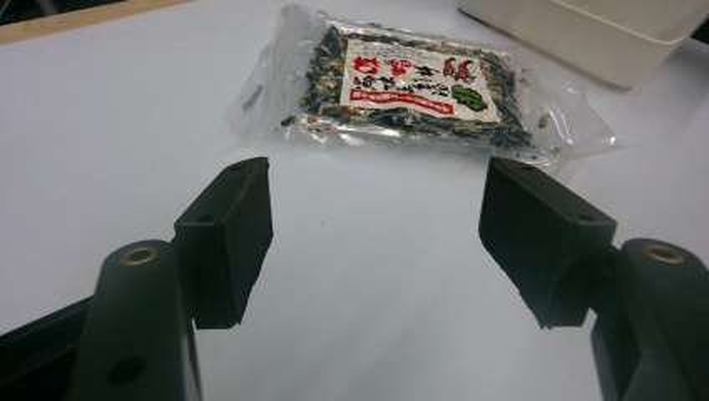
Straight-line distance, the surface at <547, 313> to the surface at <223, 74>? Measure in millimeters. 289 millimeters
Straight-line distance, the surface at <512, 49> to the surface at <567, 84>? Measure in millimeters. 63 millimeters
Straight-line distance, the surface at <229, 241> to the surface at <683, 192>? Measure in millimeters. 334 millimeters
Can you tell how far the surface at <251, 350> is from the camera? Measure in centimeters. 16 centimeters
